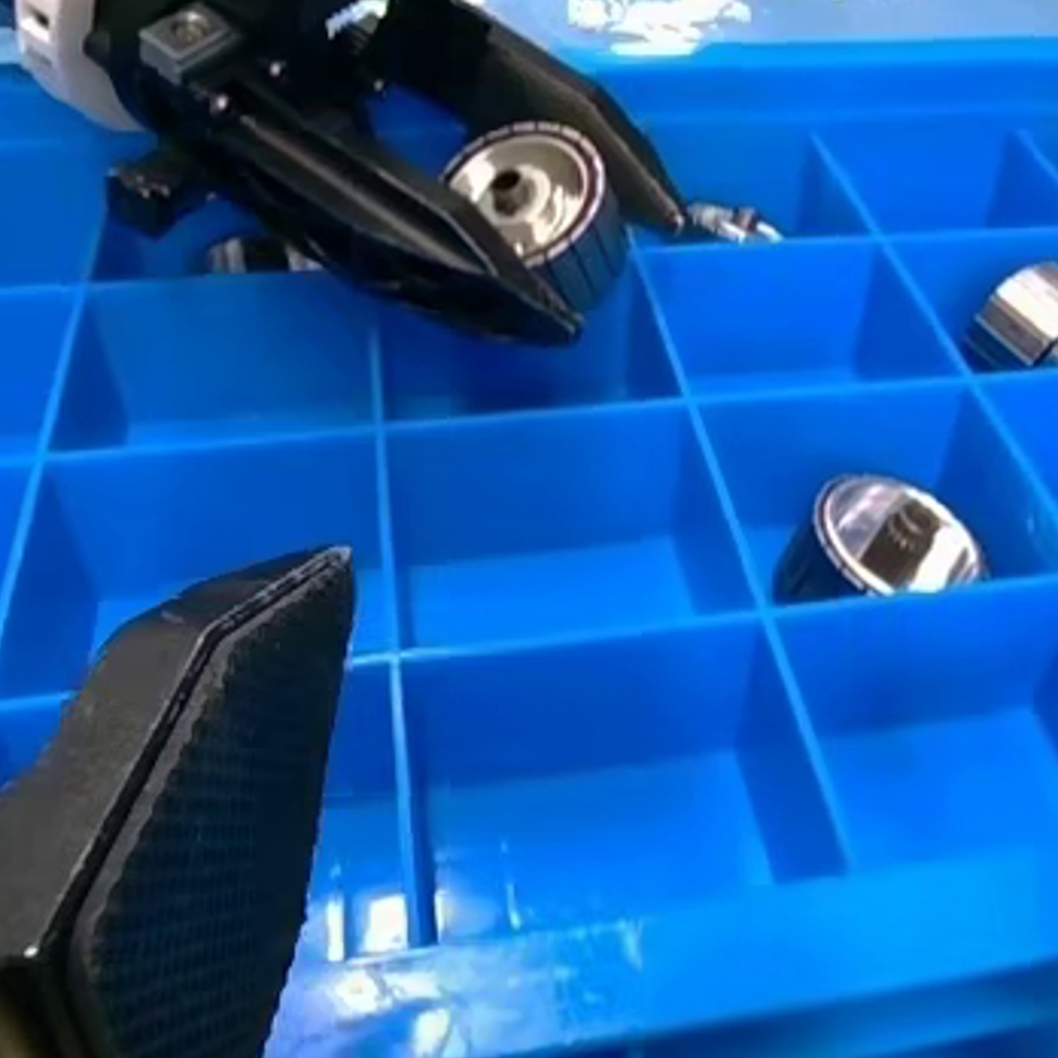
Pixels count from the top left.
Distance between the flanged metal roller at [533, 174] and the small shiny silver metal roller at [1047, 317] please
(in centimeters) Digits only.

11.0

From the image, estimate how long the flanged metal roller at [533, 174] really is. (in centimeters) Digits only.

3.6

